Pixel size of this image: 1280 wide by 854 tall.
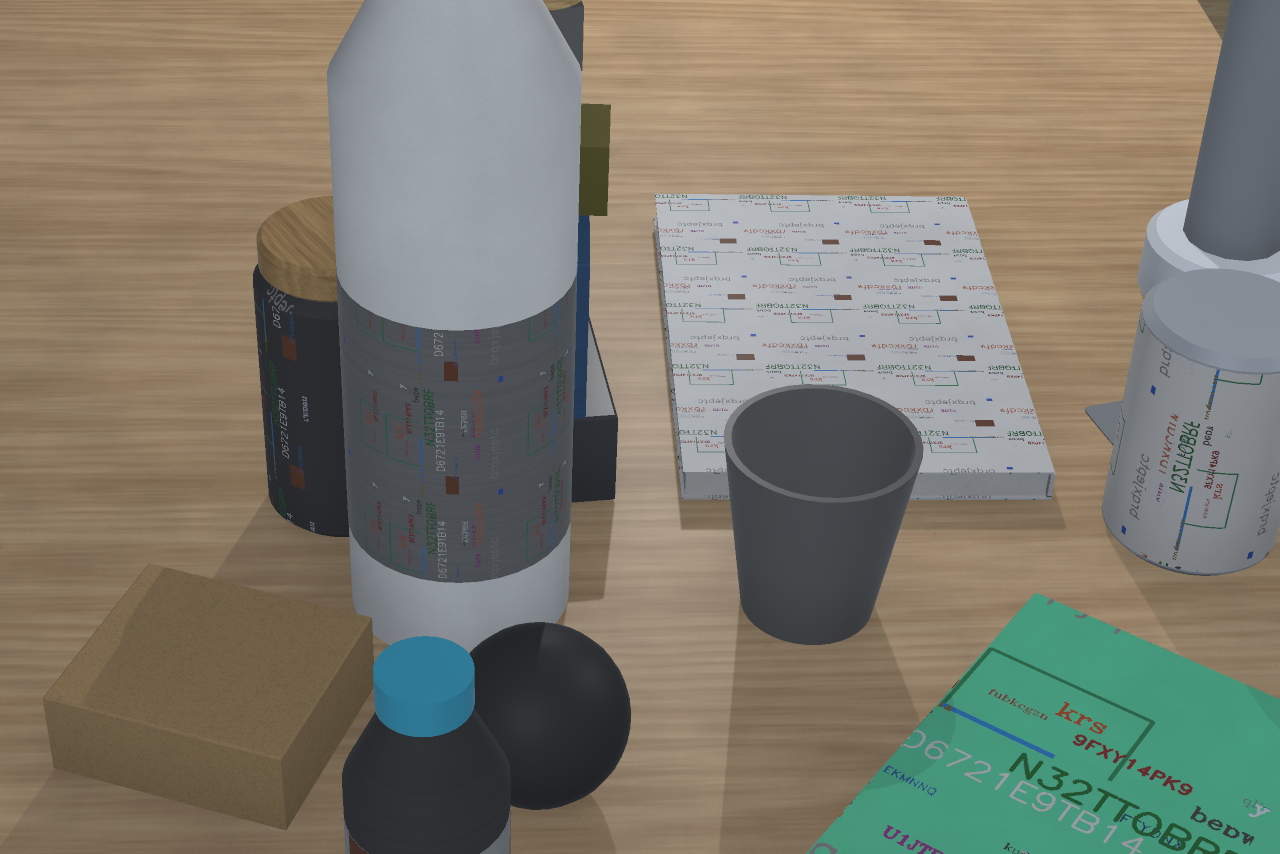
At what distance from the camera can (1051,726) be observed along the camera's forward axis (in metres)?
0.817

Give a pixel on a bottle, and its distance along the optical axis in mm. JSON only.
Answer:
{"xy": [426, 760], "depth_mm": 661}

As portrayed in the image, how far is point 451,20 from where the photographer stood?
0.733m

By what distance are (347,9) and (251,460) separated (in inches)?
17.71

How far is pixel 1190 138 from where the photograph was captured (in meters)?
1.247

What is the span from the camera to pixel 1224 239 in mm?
1071

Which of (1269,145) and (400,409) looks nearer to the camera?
(400,409)

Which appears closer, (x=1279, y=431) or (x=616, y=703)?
(x=616, y=703)

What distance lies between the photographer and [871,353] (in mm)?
1034

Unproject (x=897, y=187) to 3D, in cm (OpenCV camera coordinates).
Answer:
(13.7, -12.7, 119.0)

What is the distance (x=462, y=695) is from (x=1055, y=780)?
24.8 cm

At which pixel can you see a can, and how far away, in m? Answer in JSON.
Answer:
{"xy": [1200, 426], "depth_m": 0.889}

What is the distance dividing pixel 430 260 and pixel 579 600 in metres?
0.195

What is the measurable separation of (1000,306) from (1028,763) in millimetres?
326

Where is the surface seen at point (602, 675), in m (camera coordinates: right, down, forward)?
(-0.013, 0.087, 0.786)

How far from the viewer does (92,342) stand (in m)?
1.043

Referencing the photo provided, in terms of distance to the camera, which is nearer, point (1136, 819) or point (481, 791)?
point (481, 791)

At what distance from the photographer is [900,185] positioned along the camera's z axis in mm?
1192

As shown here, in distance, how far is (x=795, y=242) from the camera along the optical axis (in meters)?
1.111
